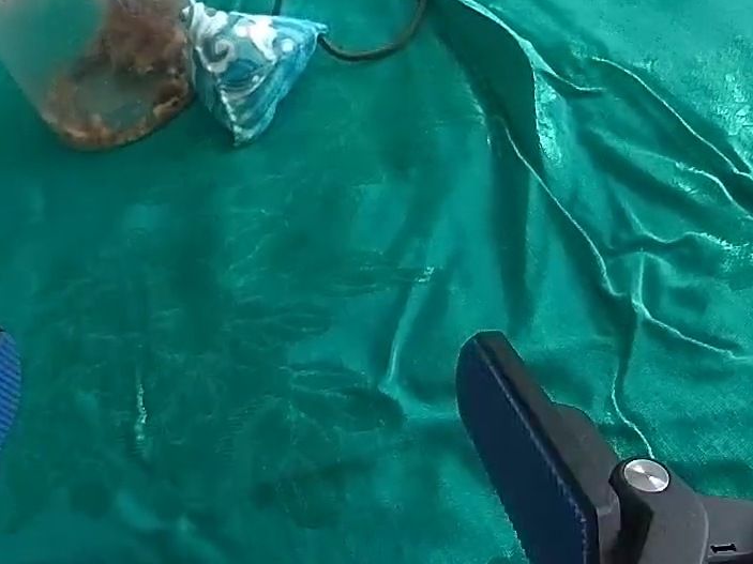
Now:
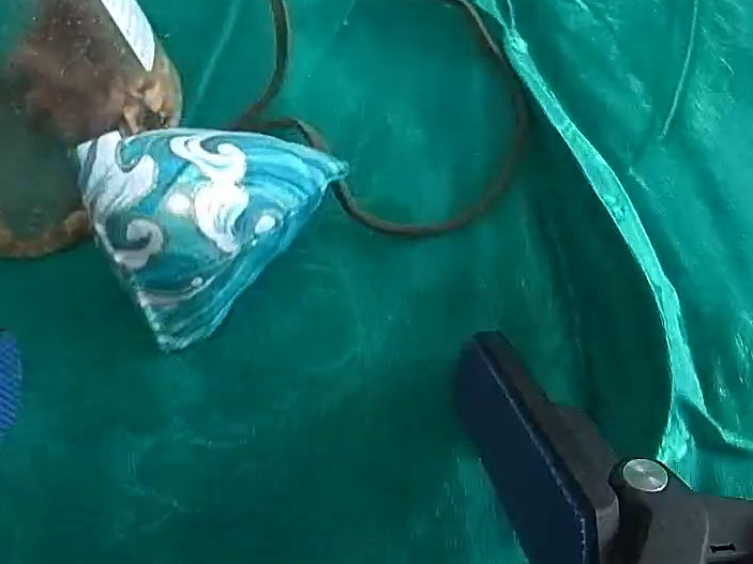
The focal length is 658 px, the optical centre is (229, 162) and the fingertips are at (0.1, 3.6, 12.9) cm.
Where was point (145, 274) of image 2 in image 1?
[224, 76]
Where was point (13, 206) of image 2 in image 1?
[112, 115]
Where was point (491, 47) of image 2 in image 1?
out of view
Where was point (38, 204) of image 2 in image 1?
[131, 109]
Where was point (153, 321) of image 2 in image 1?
[231, 114]
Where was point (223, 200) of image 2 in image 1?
[265, 31]
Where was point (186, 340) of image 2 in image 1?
[251, 132]
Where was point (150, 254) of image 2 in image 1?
[227, 61]
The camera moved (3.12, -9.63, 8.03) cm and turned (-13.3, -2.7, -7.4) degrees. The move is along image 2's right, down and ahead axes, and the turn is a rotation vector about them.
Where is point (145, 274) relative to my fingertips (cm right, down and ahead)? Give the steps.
Match in image 1: (224, 76)
Lens distortion: small
Corrected for the turn = (224, 76) rotated by (13.3, 2.7, 7.4) degrees = (278, -85)
Shift in y = -85 - 274 = -359 px
Pixels from centre = -85 - 162 = -247 px
Depth = (focal length · move down - pixels from centre · move ahead) / shift = (658 · (-9.63) - (-247) · 8.03) / (-359) = (-6336.54 - (-1983.41)) / (-359) = -4353.13 / (-359) = 12.1 cm
Right of the camera = (x - centre x) · depth / focal length = (145 - 229) · 12.1 / 658 = -1.5 cm
Down from the camera = (y - centre y) · depth / focal length = (274 - 162) · 12.1 / 658 = 2.1 cm
From the fingertips = (right, down, depth) - fingertips = (-1.5, 2.1, 12.1) - (0.1, 3.6, 12.9) = (-1.6, -1.5, -0.8) cm
Between the fingers? maybe
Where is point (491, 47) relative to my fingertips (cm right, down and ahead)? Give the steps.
Match in image 1: out of view, so can't triangulate
Estimated depth ≈ 15.2 cm
Right of the camera ≈ 6.5 cm
Down from the camera ≈ -2.8 cm
From the fingertips = (right, down, depth) - fingertips = (6.5, -2.8, 15.2) - (0.1, 3.6, 12.9) = (6.4, -6.4, 2.3) cm
Between the fingers? no
